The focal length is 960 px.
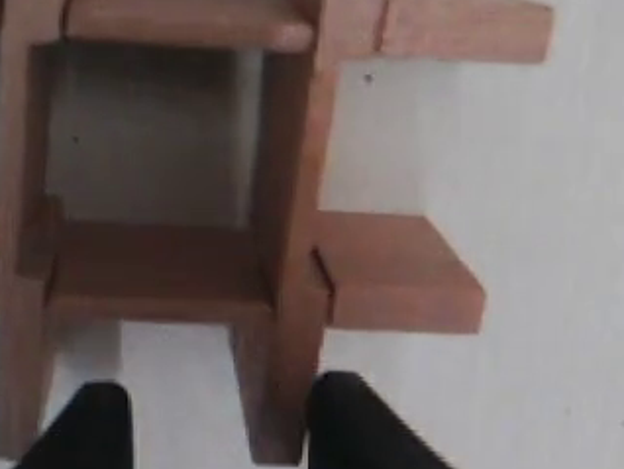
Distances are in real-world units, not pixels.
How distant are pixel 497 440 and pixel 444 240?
1.64 inches

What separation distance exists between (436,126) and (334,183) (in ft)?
0.051

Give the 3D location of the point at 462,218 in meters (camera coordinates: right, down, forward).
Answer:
(0.021, -0.002, 0.141)

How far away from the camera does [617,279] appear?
149mm

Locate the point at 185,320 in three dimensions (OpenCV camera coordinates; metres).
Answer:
(-0.015, 0.010, 0.112)

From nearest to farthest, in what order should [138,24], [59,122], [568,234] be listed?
[138,24], [59,122], [568,234]

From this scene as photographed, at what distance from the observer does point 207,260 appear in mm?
122

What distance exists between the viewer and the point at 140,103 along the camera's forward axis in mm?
126

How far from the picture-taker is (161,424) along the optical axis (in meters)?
0.144

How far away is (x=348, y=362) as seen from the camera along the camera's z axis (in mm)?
146

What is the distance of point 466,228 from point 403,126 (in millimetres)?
18

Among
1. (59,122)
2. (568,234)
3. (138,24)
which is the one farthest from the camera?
(568,234)

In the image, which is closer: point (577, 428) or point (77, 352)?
point (77, 352)

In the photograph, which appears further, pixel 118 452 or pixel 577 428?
pixel 577 428

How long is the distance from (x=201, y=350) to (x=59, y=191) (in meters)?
0.032

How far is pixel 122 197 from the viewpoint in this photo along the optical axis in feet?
0.426

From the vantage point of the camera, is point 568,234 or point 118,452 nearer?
point 118,452

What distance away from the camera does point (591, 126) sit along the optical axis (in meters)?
0.139

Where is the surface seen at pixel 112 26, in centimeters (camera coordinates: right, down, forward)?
(-2.0, -2.1, 9.6)

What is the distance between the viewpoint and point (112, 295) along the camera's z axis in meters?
0.109

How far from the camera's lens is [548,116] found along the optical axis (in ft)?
0.452

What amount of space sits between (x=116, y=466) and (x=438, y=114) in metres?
0.066
